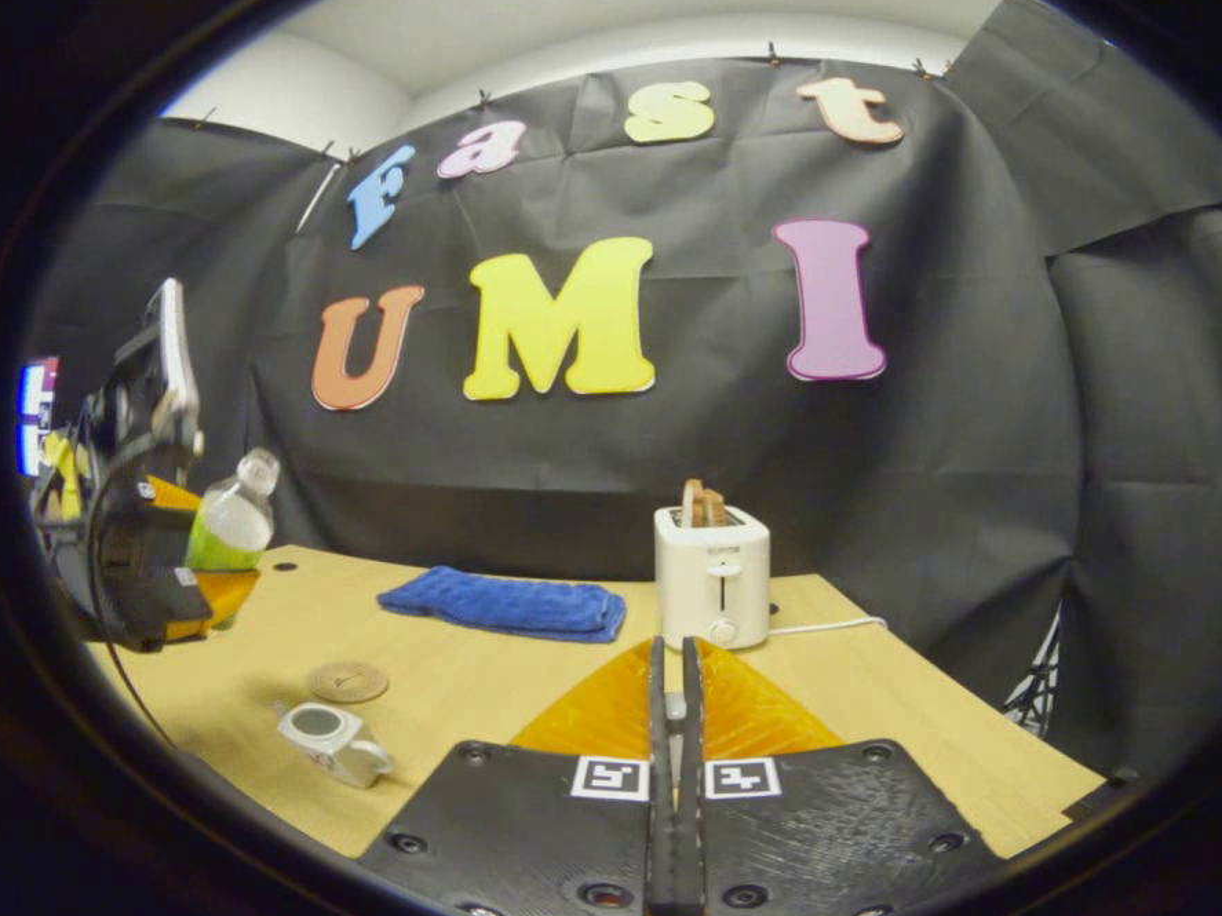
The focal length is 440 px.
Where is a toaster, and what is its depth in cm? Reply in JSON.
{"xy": [711, 575], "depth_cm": 45.2}
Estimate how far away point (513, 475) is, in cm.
70.9
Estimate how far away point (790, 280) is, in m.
0.644
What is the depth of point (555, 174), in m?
0.761
